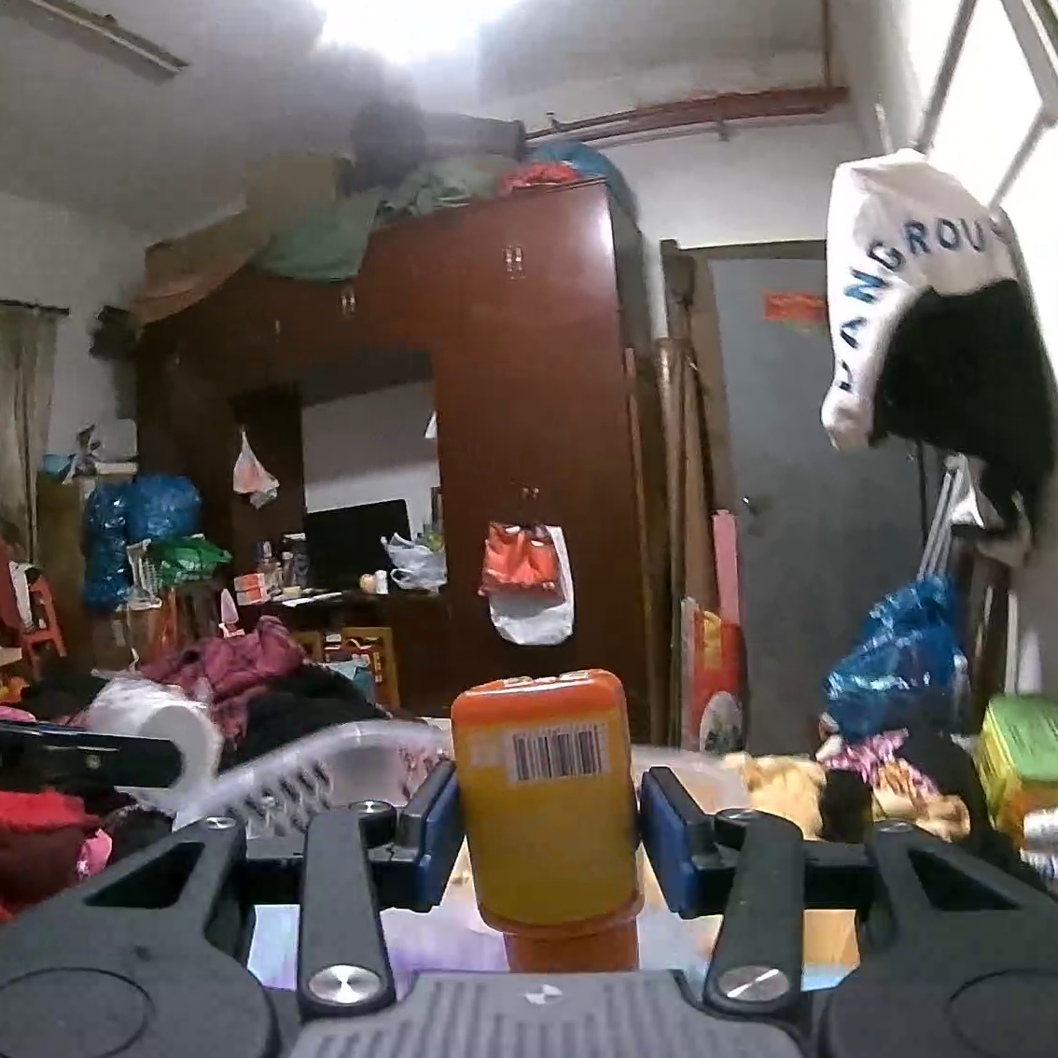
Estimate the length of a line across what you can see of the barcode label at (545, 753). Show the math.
True size: about 1.9 cm
Opposite edges: (507, 758), (607, 747)
Apparent size = sqrt((607 - 507)^2 + (758 - 747)^2) = 101 px
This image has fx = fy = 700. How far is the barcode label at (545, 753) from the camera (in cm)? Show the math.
Distance from the camera = focal length * true size / apparent size = 700 * 1.9 / 101 = 13.2 cm
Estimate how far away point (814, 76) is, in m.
2.237
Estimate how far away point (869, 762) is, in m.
1.190
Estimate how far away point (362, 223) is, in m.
2.564
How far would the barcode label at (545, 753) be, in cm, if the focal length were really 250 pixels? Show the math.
Distance from the camera = focal length * true size / apparent size = 250 * 1.9 / 101 = 4.7 cm
